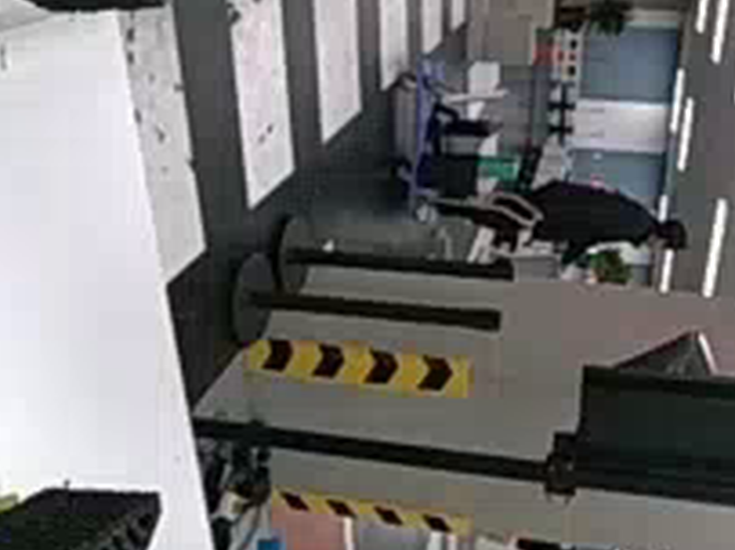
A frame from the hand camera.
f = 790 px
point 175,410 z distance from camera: 84 cm.
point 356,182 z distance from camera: 393 cm.
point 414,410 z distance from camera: 280 cm.
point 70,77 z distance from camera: 63 cm.
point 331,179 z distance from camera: 356 cm.
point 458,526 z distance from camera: 291 cm.
